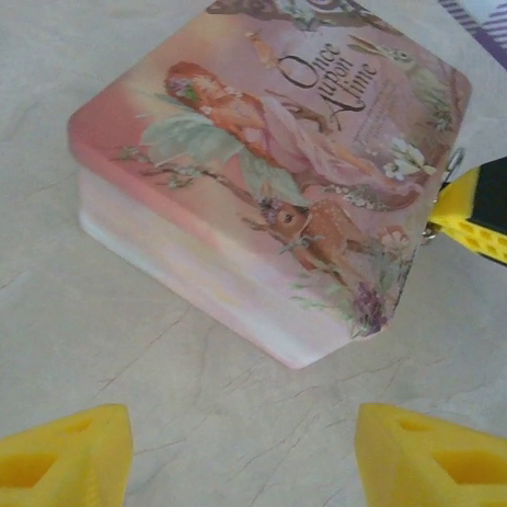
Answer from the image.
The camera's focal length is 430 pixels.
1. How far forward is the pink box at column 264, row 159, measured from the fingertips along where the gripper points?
15.5 cm
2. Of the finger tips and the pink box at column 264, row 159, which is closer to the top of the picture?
the pink box at column 264, row 159
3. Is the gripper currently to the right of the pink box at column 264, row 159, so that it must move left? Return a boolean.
false
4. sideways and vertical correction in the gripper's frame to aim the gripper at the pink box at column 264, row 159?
1.2 cm to the right and 2.4 cm up
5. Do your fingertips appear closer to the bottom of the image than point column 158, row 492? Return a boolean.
false
